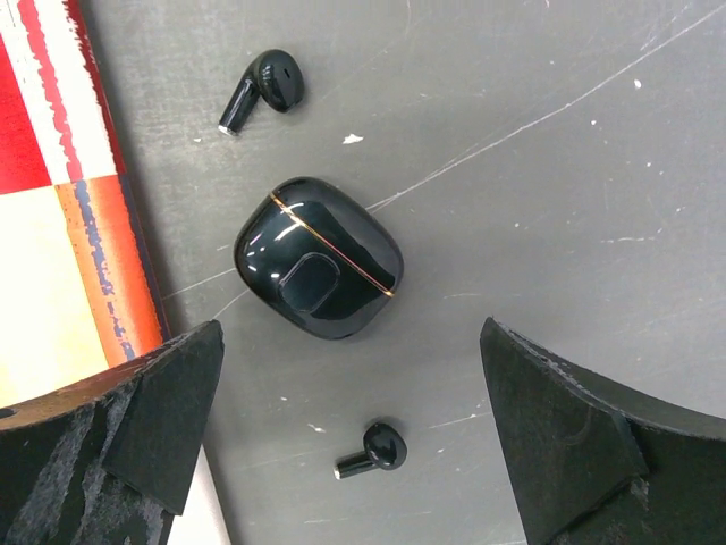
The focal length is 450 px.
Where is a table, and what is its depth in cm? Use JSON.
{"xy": [567, 170], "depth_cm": 16.6}
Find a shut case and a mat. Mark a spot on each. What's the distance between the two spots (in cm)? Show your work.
Shut case: pixel (320, 274), depth ≈ 14.2 cm
Mat: pixel (45, 251), depth ≈ 14.3 cm
Offset across the image ≈ 9.0 cm
Depth offset = 14.3 - 14.2 = 0.1 cm
Distance = √(offset across the image² + depth offset²) = √(9.0² + 0.1²) = 9.0 cm
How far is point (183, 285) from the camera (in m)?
0.159
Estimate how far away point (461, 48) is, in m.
0.150
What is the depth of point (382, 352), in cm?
17.5
